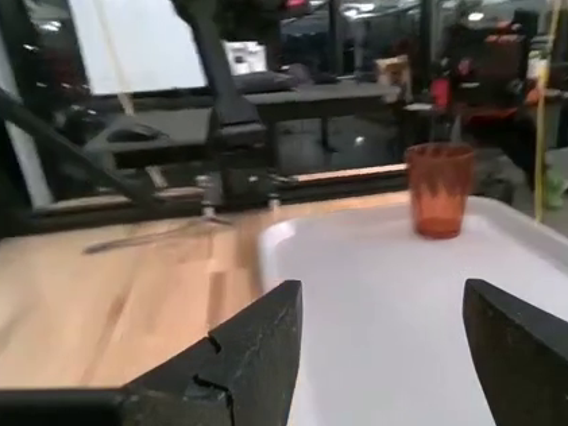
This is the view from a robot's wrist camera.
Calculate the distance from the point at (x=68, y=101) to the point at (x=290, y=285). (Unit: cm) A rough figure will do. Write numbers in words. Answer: Three hundred eighty-five centimetres
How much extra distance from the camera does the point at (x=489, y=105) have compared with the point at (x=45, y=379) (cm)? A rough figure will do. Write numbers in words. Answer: One hundred eighty-seven centimetres
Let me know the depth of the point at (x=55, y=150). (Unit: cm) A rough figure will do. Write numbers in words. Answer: Sixty-nine centimetres
